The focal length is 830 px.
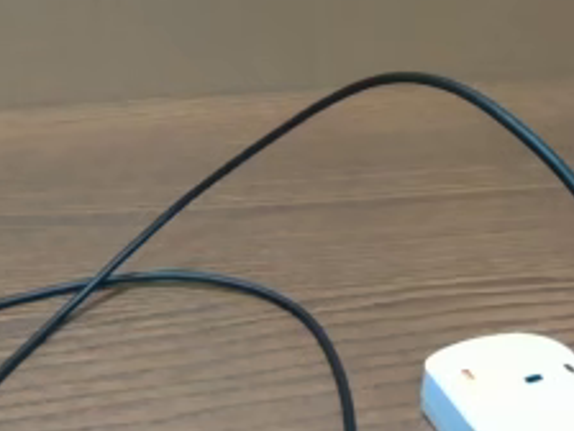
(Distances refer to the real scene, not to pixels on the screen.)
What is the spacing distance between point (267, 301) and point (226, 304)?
21 millimetres

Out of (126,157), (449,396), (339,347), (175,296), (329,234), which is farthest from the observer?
(126,157)

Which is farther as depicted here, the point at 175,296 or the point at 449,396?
the point at 175,296

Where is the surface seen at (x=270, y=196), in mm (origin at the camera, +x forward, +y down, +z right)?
(509, -12, -11)

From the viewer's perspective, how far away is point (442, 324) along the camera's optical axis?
16.29 inches

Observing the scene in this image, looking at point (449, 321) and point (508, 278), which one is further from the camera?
point (508, 278)

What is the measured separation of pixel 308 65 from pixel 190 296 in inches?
10.68

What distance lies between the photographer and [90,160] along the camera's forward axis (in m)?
0.55

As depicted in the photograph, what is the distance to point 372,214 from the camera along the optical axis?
495 millimetres

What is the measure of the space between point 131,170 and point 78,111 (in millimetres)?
105

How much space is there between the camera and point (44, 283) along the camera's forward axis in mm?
430

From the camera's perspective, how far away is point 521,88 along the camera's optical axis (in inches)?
25.89

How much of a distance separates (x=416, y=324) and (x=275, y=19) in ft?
0.95

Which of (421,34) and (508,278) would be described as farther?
(421,34)

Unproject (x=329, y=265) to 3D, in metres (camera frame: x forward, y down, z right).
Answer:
(0.452, 0.026, 0.021)

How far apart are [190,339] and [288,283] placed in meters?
0.07

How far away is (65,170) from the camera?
531 mm

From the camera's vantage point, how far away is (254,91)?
640 mm

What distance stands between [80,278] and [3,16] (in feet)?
0.81

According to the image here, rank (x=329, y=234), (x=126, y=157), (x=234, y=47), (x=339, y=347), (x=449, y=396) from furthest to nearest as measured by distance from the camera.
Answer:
(x=234, y=47)
(x=126, y=157)
(x=329, y=234)
(x=339, y=347)
(x=449, y=396)

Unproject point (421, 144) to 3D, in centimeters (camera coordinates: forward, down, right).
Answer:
(57.3, -4.9, 8.9)

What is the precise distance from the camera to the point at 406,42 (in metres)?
0.64

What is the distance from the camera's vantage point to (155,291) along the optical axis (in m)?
0.43
